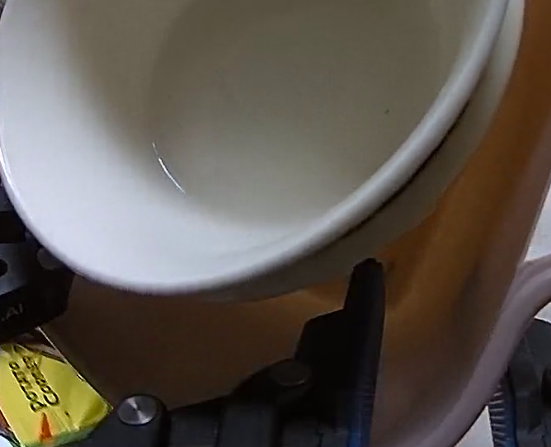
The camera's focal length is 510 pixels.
Prompt: From this vantage point, how far off is pixel (139, 176)? In inches, please. Format: JSON
Response: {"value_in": 5}

Prompt: For pixel (358, 402) and pixel (187, 148), which is farther from the camera? Format: JSON
Response: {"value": "pixel (187, 148)"}

Prompt: Estimate the distance that separates pixel (358, 402) and pixel (209, 436). In inches, please. Format: JSON
Response: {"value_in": 1}

Prompt: Work out how far pixel (507, 399) is from the camera's viewpoint. In inches, please. Format: JSON
Response: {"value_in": 3}

Prompt: What's the distance from my viewpoint to pixel (152, 139)? In inches, please. Format: JSON
Response: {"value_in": 6}

